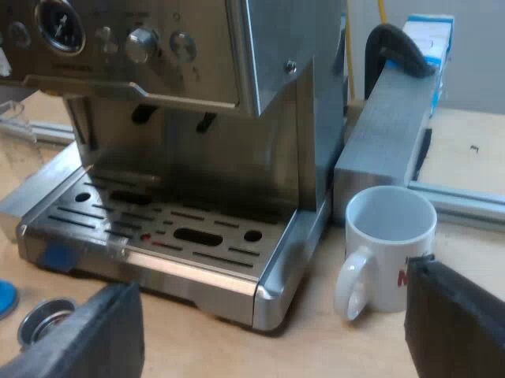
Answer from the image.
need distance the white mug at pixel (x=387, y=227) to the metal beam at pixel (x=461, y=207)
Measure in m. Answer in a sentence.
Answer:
I get 0.117m.
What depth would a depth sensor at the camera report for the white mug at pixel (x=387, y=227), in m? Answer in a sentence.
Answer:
Its depth is about 0.493m.
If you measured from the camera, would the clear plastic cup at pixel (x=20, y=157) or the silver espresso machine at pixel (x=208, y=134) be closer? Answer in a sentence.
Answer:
The closer one is the silver espresso machine.
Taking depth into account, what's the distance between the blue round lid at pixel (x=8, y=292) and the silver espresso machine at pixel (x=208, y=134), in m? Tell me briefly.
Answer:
approx 0.273m
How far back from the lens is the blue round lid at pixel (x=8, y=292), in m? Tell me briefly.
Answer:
About 0.519m from the camera.
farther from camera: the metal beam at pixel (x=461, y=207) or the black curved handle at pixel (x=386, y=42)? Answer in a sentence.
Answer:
It's the black curved handle.
